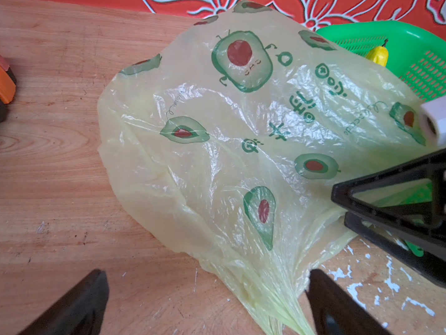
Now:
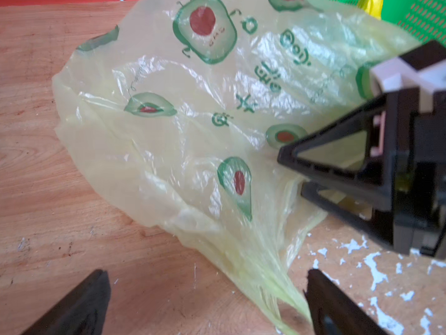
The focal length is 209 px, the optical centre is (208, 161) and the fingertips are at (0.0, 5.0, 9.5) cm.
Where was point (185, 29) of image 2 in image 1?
[223, 59]
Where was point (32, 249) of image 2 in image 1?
[50, 233]
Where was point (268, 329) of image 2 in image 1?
out of view
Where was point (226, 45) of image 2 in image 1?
[262, 75]
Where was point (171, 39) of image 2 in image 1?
[209, 69]
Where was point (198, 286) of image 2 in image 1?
[197, 290]
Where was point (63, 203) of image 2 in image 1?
[83, 194]
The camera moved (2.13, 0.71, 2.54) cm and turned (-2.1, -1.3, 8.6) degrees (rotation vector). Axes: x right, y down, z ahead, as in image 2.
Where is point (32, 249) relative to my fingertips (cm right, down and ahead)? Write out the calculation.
Match in image 1: (50, 233)
Lens distortion: small
Without the rotation = (50, 233) rotated by (2.1, 1.3, -8.6) degrees = (71, 245)
Disparity in x = 71 - 32 = 39 px
Pixels from centre = 71 - 208 = -137 px
Depth = (focal length * move right - pixels from centre * move ahead) / disparity = (209 * 2.13 - (-137) * 2.54) / 39 = (445.17 - (-347.98)) / 39 = 793.15 / 39 = 20.3 cm
Right of the camera ~ -17.1 cm
Down from the camera ~ 8.0 cm
From the fingertips = (right, down, depth) - fingertips = (-17.1, 8.0, 20.3) - (0.0, 5.0, 9.5) = (-17.1, 3.0, 10.8) cm
If I closed now, would that point be between the fingertips? no
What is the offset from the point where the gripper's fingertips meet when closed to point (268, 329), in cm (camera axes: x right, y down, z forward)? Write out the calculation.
Match in image 1: out of view, so can't triangulate
Estimated depth ~ 18.2 cm
Right of the camera ~ 5.2 cm
Down from the camera ~ 13.7 cm
From the fingertips = (right, down, depth) - fingertips = (5.2, 13.7, 18.2) - (0.0, 5.0, 9.5) = (5.2, 8.7, 8.7) cm
If I closed now, would that point be between the fingertips? no
